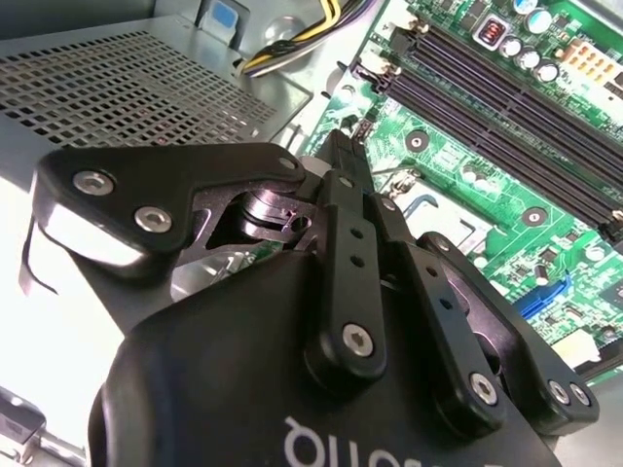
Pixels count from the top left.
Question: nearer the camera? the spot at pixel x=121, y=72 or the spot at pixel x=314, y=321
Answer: the spot at pixel x=314, y=321

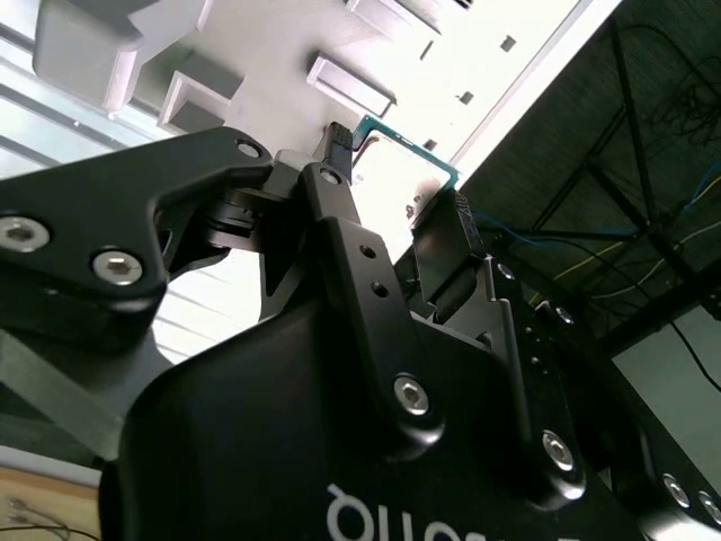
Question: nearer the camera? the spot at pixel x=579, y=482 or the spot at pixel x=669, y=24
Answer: the spot at pixel x=579, y=482

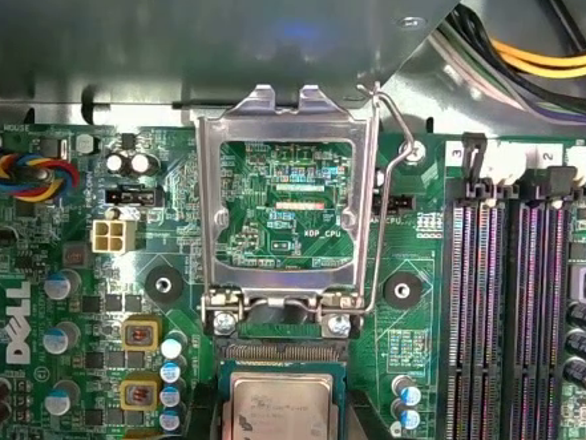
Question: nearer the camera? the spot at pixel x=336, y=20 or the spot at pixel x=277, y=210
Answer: the spot at pixel x=336, y=20

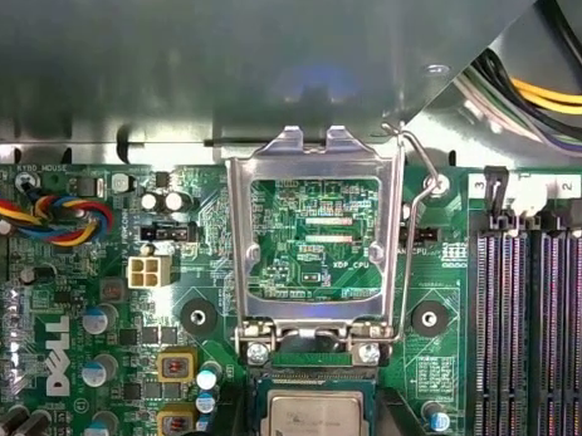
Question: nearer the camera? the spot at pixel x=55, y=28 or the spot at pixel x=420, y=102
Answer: the spot at pixel x=55, y=28

